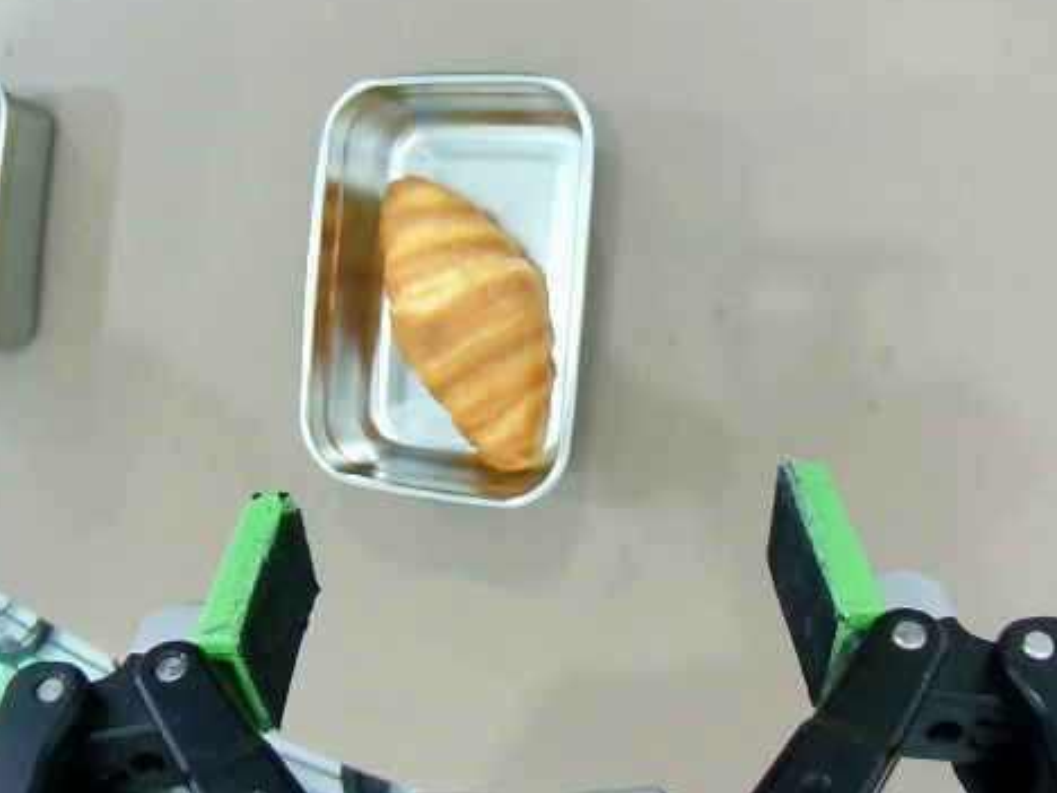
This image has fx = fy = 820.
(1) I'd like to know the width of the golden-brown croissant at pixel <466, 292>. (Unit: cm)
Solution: Around 6.9 centimetres across.
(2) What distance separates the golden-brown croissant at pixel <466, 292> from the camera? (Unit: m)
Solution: It's 0.348 metres away.
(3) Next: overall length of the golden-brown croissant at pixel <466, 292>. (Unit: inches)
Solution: It measures roughly 4.9 inches.
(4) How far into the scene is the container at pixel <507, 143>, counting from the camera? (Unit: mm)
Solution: The container at pixel <507, 143> sits about 392 millimetres away.
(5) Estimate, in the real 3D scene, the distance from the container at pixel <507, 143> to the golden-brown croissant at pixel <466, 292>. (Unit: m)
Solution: approx 0.087 metres
